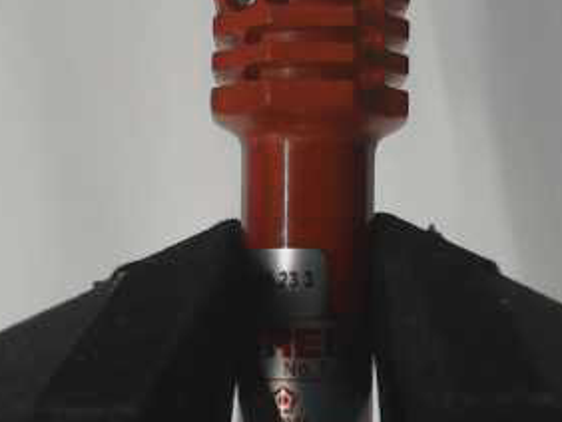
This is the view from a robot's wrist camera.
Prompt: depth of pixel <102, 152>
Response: Somewhere near 22.3 cm.

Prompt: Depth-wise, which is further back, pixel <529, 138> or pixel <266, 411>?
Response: Pixel <529, 138> is further.

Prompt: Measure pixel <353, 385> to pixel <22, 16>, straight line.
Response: The distance is about 9.8 cm.

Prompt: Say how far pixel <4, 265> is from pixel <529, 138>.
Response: About 9.4 cm apart.

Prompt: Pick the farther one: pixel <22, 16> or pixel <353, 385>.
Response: Pixel <22, 16> sits farther back.

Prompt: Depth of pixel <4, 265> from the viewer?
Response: Roughly 22.8 cm from the viewpoint.

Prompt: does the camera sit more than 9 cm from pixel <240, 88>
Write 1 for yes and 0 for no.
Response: 1

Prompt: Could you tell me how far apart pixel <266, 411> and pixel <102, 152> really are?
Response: It comes to 8.3 cm.

